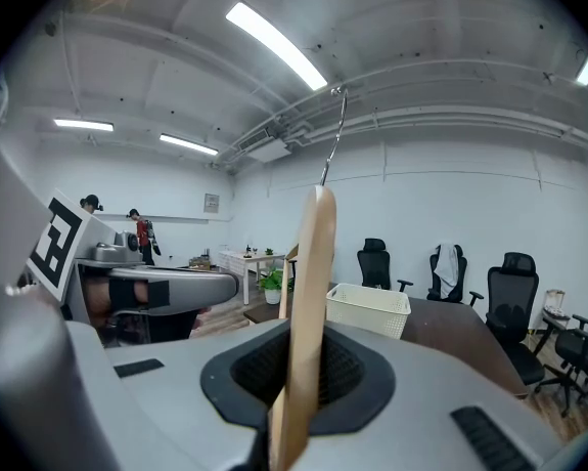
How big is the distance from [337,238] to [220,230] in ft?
12.89

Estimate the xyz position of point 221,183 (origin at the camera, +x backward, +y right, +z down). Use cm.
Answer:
(-475.7, -236.8, -168.7)

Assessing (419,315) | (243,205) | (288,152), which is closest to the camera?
(419,315)

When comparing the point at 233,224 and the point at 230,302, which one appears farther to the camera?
the point at 233,224

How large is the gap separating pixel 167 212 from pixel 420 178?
5501 millimetres

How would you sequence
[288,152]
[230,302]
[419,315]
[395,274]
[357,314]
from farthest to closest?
[288,152] > [230,302] > [395,274] > [419,315] > [357,314]

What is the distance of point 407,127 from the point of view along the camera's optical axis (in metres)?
1.81

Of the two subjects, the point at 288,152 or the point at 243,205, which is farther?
the point at 243,205

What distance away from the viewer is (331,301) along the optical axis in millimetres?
632

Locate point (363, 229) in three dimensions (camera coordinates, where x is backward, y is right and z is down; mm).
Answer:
(-2293, 1088, -96)

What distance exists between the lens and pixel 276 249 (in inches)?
138.25

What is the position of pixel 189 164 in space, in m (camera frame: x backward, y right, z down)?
(-3.873, -3.013, -2.059)

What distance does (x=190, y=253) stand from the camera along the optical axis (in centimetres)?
418.4

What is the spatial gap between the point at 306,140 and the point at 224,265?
274.6 centimetres

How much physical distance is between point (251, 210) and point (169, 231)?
2.37 metres

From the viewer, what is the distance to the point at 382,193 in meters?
2.10

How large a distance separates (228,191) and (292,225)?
10.059ft

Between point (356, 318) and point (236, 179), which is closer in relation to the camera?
point (356, 318)

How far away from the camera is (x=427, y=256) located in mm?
1639

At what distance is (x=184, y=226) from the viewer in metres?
4.01

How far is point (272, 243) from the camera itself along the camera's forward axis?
3611 millimetres

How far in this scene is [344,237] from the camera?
98.76 inches

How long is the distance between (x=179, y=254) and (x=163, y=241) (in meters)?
0.60
